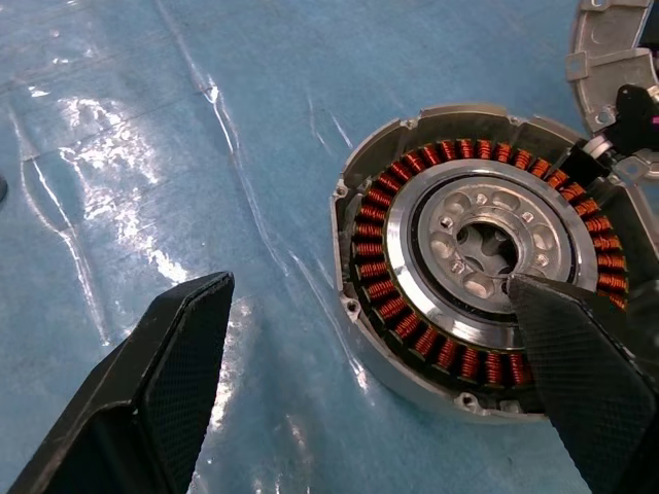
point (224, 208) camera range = 152 millimetres
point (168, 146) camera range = 164 millimetres
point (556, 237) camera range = 110 millimetres
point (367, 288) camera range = 108 millimetres
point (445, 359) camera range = 100 millimetres
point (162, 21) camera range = 200 millimetres
